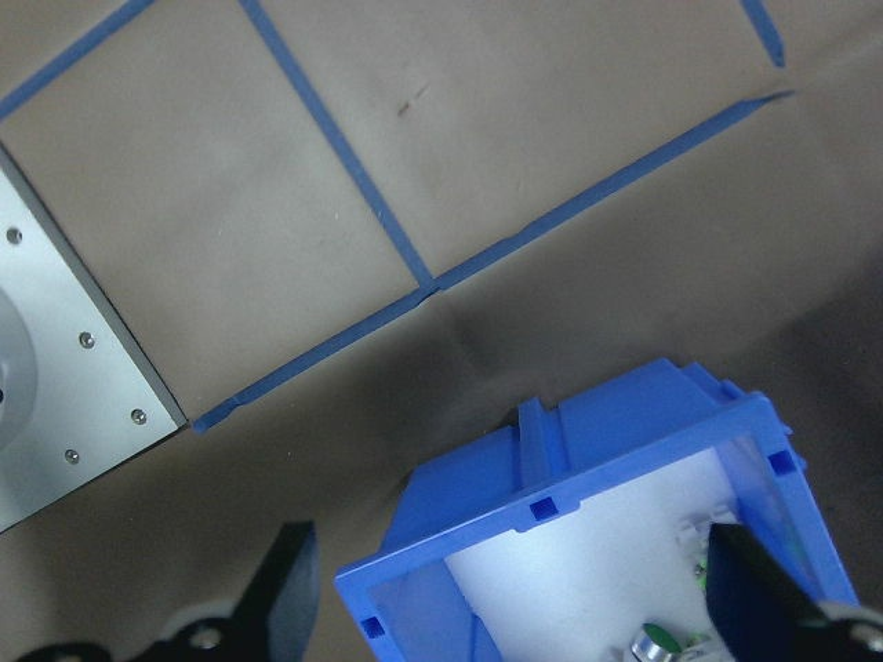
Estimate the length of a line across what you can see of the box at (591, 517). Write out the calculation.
Actual size: about 20.0 cm
Edges: (338, 573), (801, 472)
Size in the image = sqrt((801 - 338)^2 + (573 - 472)^2) = 474 px
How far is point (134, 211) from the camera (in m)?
0.412
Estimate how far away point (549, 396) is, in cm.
40.5
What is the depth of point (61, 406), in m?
0.432
